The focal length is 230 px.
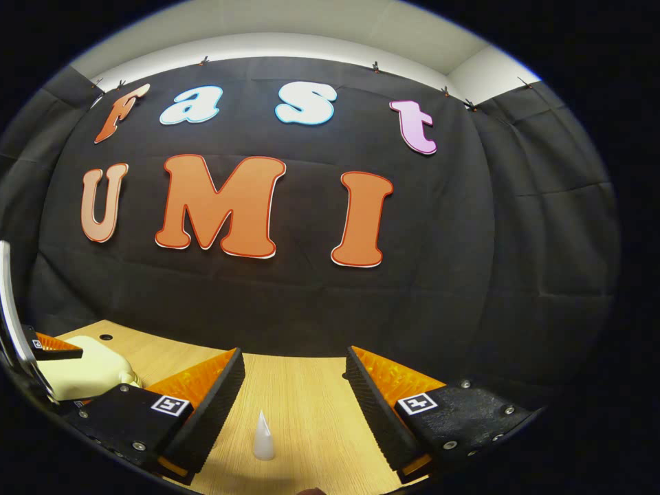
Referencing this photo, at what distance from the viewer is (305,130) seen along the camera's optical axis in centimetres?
58.4

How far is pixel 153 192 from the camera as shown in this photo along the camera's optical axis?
49.0 cm

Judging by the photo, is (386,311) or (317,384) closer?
(317,384)

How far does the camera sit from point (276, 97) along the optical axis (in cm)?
56.0

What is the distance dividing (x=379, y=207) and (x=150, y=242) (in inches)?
27.79

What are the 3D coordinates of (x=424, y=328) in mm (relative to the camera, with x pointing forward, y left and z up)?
(718, -365, -329)

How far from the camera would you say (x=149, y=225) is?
19.51 inches

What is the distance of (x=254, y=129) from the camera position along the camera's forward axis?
0.55 metres

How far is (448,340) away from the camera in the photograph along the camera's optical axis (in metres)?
0.71

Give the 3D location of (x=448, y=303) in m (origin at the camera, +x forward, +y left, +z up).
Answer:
(0.701, -0.444, -0.222)

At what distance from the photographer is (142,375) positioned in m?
0.32

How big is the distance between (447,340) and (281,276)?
703mm

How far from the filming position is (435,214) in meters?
0.69

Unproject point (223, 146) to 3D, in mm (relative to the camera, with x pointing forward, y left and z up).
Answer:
(536, 299, 347)

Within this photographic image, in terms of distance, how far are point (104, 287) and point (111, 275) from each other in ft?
0.24

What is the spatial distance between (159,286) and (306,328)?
495mm

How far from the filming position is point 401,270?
0.68 m

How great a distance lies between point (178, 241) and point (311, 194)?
413 millimetres

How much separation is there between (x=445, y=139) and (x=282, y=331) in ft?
3.21

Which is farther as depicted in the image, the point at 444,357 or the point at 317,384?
the point at 444,357

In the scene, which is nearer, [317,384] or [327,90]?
[317,384]

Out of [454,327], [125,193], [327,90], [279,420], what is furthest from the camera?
[454,327]

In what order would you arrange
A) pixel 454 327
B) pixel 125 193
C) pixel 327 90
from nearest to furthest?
pixel 125 193 < pixel 327 90 < pixel 454 327
